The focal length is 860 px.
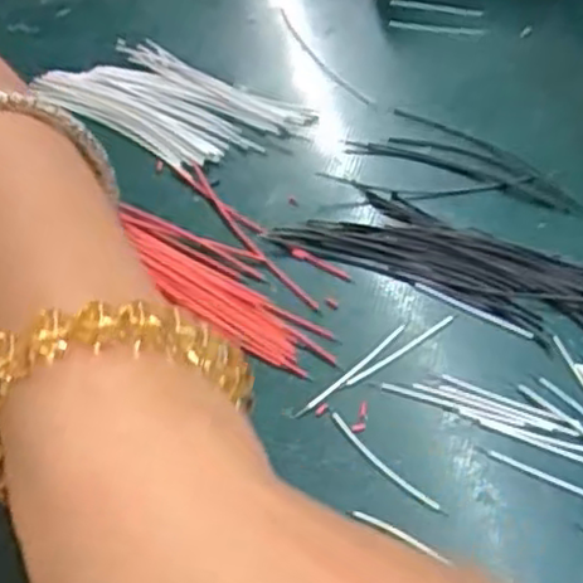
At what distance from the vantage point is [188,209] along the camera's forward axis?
0.307 metres

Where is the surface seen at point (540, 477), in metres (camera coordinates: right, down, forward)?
(0.067, 0.050, 0.220)

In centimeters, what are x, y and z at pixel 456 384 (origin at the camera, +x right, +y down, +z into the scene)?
(4.8, 2.7, 24.4)

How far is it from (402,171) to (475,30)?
0.352 feet

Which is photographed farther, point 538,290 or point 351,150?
point 351,150

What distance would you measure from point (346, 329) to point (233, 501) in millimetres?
126

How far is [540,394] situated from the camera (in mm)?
241

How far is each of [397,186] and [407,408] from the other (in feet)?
0.330

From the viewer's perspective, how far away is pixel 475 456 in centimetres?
22.8

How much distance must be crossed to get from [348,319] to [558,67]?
0.178 metres

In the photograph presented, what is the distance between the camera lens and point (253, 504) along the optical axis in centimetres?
14.1

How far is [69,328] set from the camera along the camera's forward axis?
0.155 m

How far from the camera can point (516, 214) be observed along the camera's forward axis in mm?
302

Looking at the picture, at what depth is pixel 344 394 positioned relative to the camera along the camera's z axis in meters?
0.243

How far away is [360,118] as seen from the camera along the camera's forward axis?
341 mm

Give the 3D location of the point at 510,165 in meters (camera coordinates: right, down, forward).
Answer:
(0.082, -0.046, 0.320)

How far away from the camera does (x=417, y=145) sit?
330 millimetres

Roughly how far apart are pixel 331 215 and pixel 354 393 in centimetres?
7.8

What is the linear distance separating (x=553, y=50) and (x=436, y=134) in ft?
0.281
